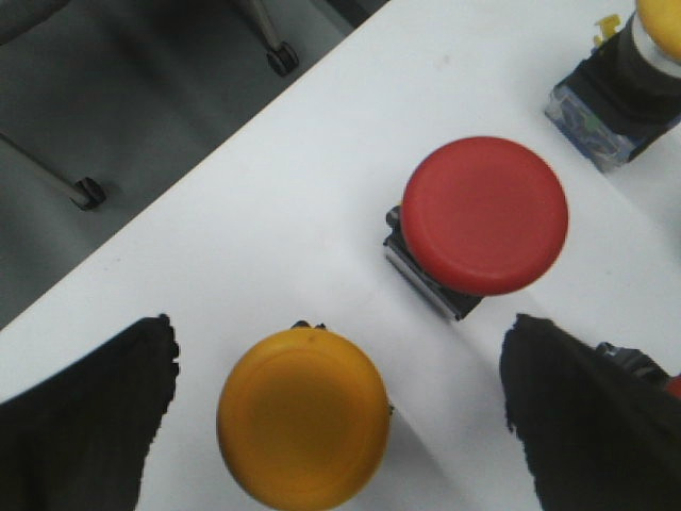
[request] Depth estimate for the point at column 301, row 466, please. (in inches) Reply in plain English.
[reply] Measured from the camera, the point at column 301, row 466 is 4.4 in away.
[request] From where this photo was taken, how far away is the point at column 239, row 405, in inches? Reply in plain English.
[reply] Looking through the camera, the point at column 239, row 405 is about 4.6 in away.
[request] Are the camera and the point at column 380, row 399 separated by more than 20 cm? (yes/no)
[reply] no
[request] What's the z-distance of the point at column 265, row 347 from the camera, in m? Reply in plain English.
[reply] The distance from the camera to the point at column 265, row 347 is 0.122 m.
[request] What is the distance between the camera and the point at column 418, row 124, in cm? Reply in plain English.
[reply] Measured from the camera, the point at column 418, row 124 is 22.6 cm away.
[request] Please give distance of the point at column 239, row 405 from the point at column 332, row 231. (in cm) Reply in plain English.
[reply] The real-world distance between the point at column 239, row 405 and the point at column 332, row 231 is approximately 11.0 cm.
